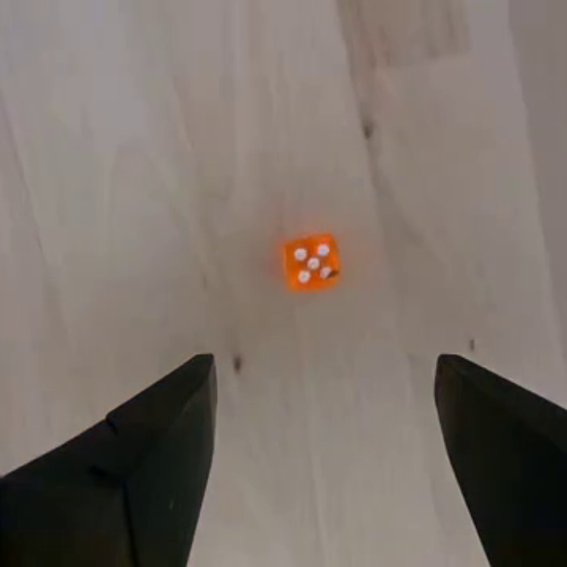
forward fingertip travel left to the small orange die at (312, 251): 4 centimetres
